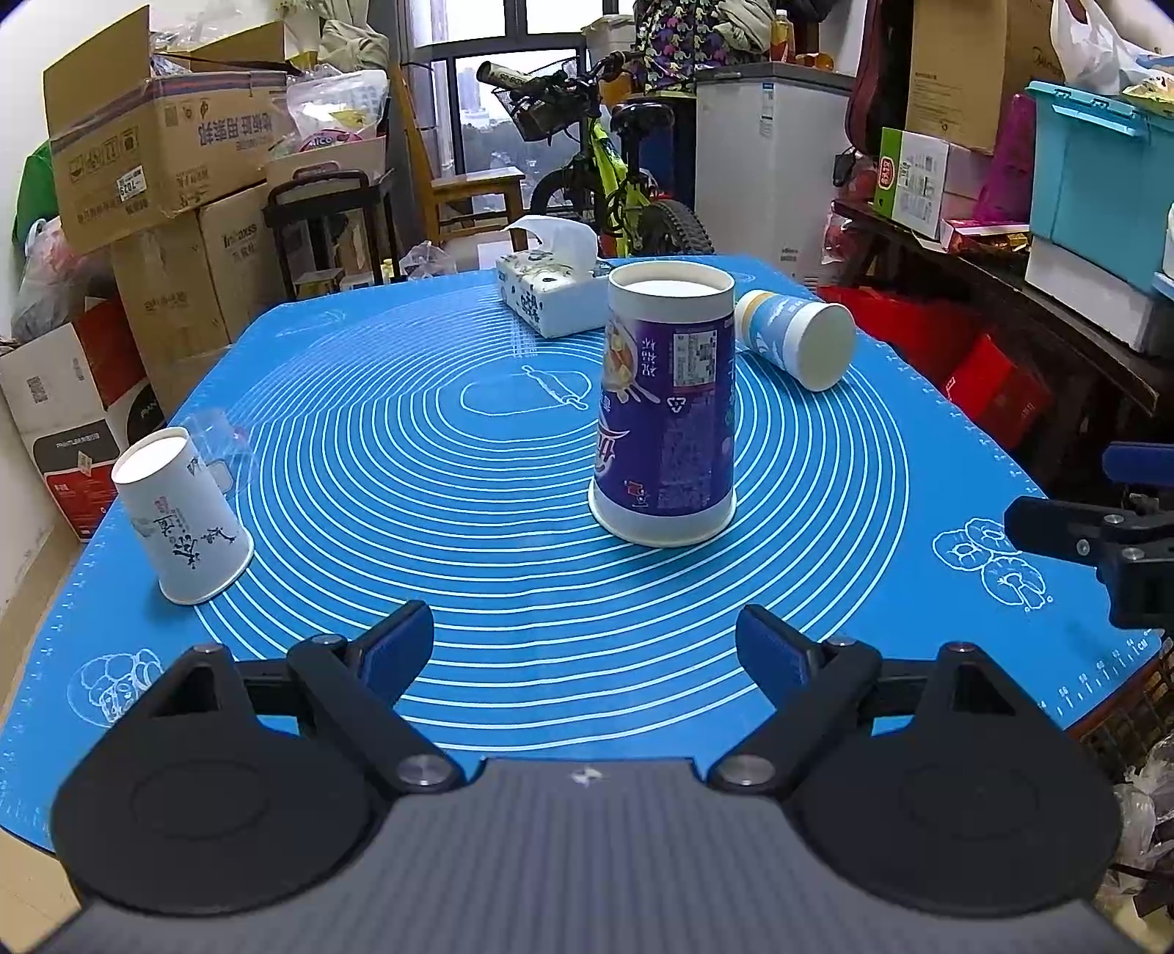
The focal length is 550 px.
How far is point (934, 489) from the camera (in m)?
0.289
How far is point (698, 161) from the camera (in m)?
1.689
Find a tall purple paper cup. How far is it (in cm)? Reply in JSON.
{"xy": [666, 410], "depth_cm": 22.7}
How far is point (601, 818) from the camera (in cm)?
5.1
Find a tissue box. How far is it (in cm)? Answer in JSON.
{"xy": [555, 290], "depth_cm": 43.7}
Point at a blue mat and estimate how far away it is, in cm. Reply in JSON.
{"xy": [456, 470], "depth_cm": 32.0}
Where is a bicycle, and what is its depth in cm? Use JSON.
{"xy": [624, 183], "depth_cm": 105.2}
